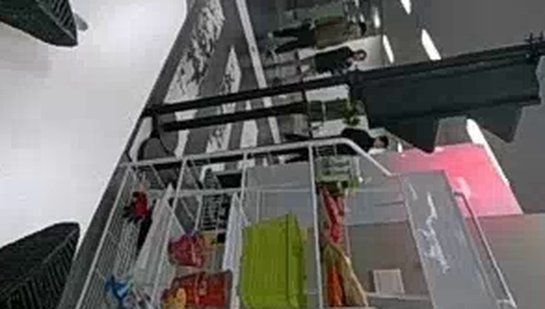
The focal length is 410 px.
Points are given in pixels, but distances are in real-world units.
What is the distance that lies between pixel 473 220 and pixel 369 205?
18.90 inches

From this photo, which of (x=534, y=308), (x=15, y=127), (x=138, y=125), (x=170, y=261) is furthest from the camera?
(x=138, y=125)

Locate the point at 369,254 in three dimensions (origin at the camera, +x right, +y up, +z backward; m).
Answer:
(0.477, -0.496, -2.109)

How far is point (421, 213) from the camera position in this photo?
5.439ft

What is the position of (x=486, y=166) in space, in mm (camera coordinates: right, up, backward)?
(1180, -63, -2369)

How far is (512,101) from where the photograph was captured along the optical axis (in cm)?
181.8

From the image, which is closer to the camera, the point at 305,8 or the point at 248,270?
the point at 248,270

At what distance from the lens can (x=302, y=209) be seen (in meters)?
2.09

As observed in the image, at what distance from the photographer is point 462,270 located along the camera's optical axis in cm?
146.5

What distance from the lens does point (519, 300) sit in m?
1.81

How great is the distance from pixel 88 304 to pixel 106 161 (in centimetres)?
130.8

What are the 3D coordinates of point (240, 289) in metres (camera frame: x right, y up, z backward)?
(-0.107, -0.438, -1.333)

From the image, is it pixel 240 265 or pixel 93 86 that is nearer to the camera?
pixel 93 86

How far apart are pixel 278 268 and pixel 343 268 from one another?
20.6 cm

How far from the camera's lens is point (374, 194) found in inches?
86.12

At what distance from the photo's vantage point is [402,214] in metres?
2.21

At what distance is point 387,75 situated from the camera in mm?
1895

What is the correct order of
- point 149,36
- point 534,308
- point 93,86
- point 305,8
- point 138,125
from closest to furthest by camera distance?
point 93,86, point 149,36, point 534,308, point 138,125, point 305,8

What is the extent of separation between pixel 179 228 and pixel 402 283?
1.19 metres

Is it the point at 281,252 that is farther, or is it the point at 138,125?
the point at 138,125

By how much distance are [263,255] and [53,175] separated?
1.13 metres

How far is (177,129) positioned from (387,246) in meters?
1.31

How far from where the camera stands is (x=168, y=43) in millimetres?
586
